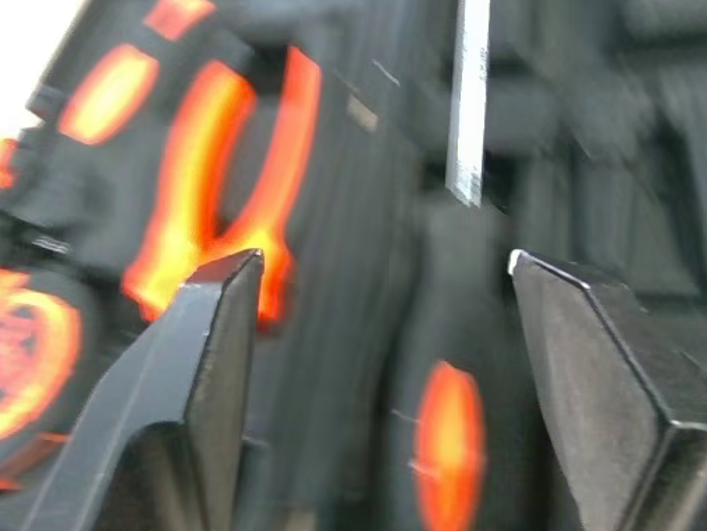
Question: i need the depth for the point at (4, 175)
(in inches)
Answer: 7.5in

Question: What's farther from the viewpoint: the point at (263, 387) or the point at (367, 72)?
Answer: the point at (367, 72)

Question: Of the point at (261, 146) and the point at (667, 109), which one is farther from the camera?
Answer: the point at (261, 146)

